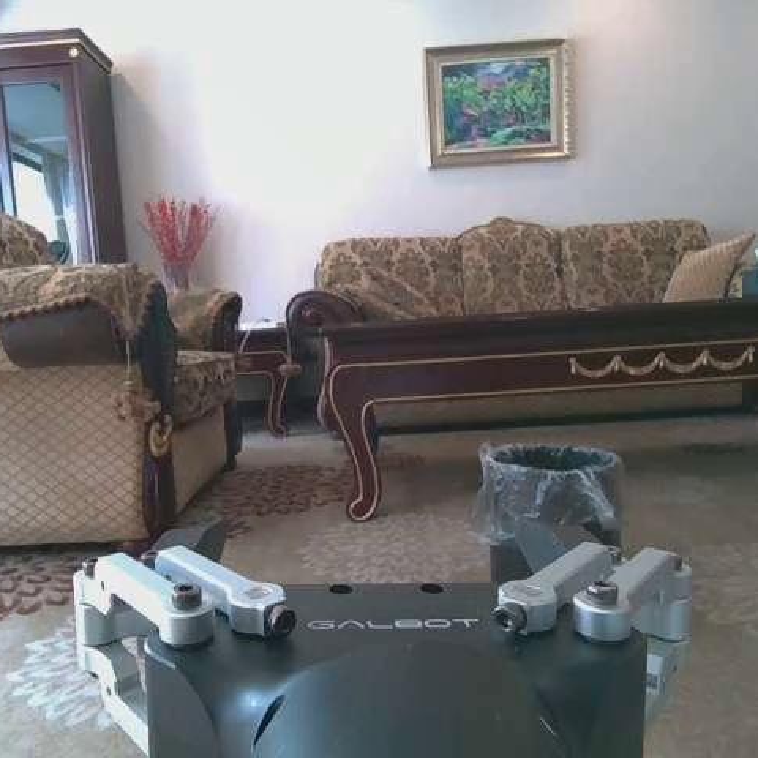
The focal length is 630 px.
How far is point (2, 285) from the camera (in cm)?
125.8
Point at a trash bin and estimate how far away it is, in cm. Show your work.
Location: (544, 493)
Edge pixels: (473, 510), (619, 517)
Size in the image = √((619 − 473)² + (517 − 510)²) = 146 px
Actual size ≈ 24.3 cm
Distance from the camera = focal length × actual size / size in the image = 630 × 24.3 / 146 = 104.9 cm
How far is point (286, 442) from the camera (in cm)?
278.5
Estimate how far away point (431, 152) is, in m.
3.545
